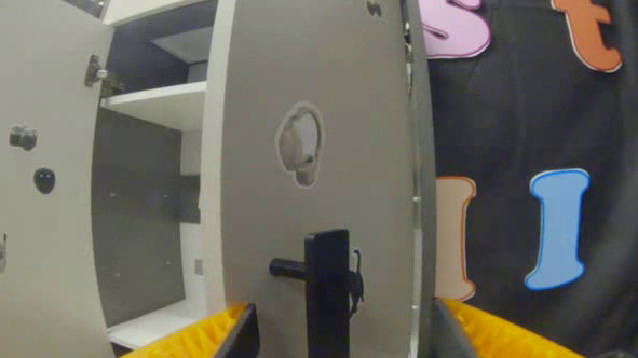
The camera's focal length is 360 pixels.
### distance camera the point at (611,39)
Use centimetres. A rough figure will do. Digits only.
54

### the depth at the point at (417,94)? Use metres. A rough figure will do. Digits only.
0.34

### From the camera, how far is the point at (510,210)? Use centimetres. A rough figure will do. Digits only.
62

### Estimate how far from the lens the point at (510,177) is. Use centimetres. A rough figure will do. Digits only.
62

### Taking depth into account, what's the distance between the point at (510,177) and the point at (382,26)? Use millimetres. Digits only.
470

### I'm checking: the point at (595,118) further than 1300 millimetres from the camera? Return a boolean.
False

